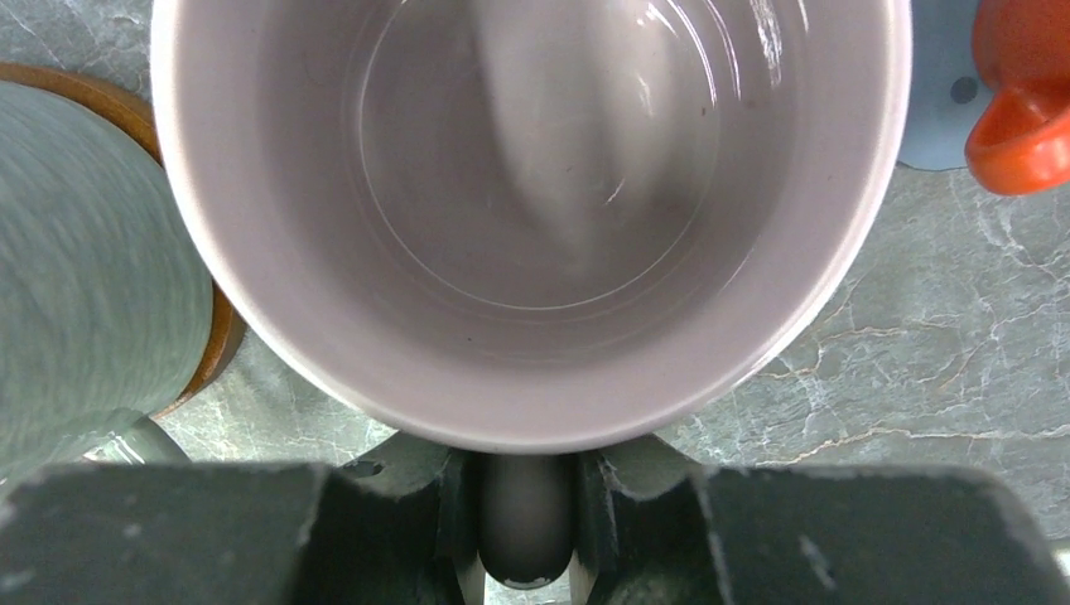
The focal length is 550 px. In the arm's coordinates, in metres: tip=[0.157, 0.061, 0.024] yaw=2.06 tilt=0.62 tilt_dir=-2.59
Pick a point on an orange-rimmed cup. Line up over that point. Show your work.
Orange-rimmed cup: at (1020, 138)
Where the gripper would land: (526, 365)
Offset right in the image ≈ 0.098 m
Offset up in the image ≈ 0.059 m
Image right, in the arm's axes = (cos(yaw), sin(yaw)) = (cos(2.06), sin(2.06)) = (-0.470, 0.883)
Image up, in the arm's axes = (-sin(yaw), cos(yaw)) = (-0.883, -0.470)
Move = offset right · image right + offset up · image up = 0.098 · (-0.470, 0.883) + 0.059 · (-0.883, -0.470) = (-0.098, 0.059) m
New position = tip + move = (0.157, 0.061) + (-0.098, 0.059) = (0.059, 0.120) m
Distance to move = √((-0.098)² + 0.059²) = 0.114 m
Lined up before the move (within 0.02 m)? 0.114 ≥ 0.02, so no
